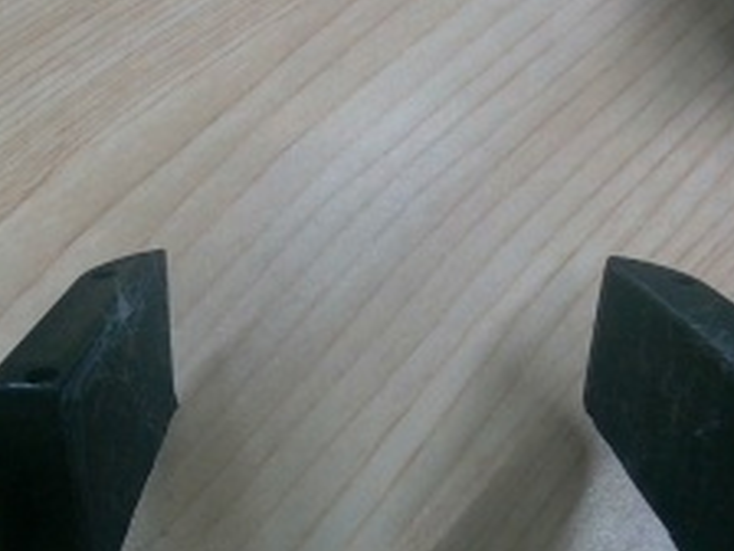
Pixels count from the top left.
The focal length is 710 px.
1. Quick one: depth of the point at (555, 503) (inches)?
Maybe 4.2 inches.
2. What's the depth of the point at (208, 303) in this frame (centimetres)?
Its depth is about 11.7 centimetres.
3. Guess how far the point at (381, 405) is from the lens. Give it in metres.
Maybe 0.111 metres.
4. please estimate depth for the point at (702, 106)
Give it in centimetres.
Close to 14.1 centimetres.
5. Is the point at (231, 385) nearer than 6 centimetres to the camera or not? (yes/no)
No.
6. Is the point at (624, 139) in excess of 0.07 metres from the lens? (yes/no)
Yes.
